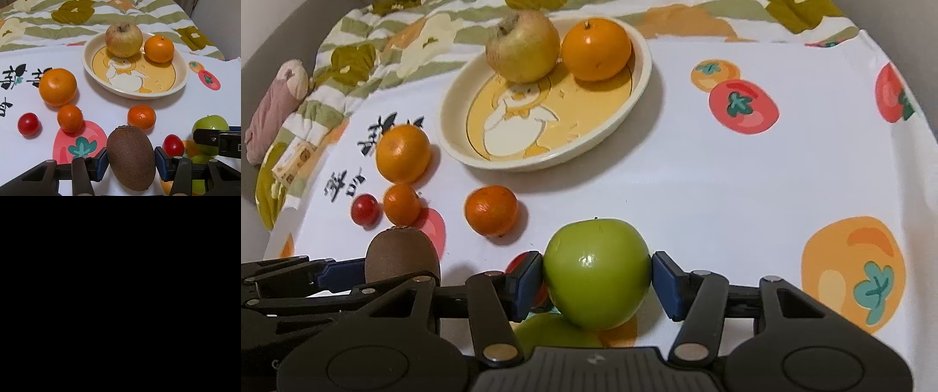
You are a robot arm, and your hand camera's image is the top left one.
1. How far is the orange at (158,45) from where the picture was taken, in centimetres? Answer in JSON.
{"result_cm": 29.4}
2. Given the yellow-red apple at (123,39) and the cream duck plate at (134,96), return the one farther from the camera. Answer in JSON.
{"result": "yellow-red apple"}
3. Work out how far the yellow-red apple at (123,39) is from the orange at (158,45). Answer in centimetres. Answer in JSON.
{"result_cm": 7.0}
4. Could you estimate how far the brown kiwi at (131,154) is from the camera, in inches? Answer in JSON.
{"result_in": 5.0}
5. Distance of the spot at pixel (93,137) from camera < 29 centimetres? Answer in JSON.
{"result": true}
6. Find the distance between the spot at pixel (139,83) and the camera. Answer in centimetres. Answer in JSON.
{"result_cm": 28.1}
